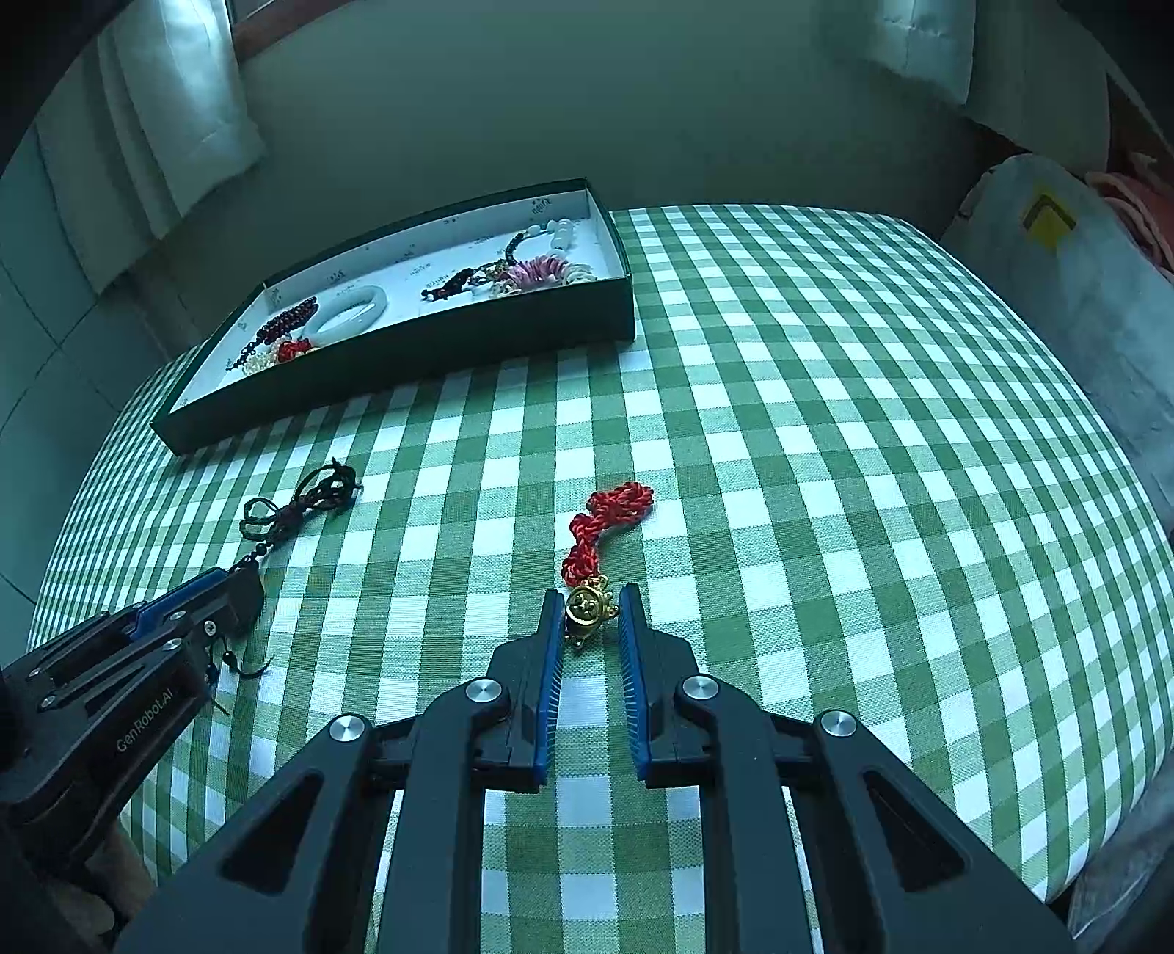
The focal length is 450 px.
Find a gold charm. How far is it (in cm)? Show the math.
Position in the image: (588, 604)
Opposite edges: (570, 592), (601, 624)
Span in pixels = √((601 − 570)² + (624 − 592)²) = 45 px
Real span ≈ 1.2 cm
Distance = focal length × real span ÷ span in pixels = 450 × 1.2 ÷ 45 = 12.0 cm
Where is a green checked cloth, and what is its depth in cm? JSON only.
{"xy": [899, 525], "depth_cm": 13.1}
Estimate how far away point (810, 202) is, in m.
0.509
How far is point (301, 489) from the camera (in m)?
0.172
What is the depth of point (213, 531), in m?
0.167
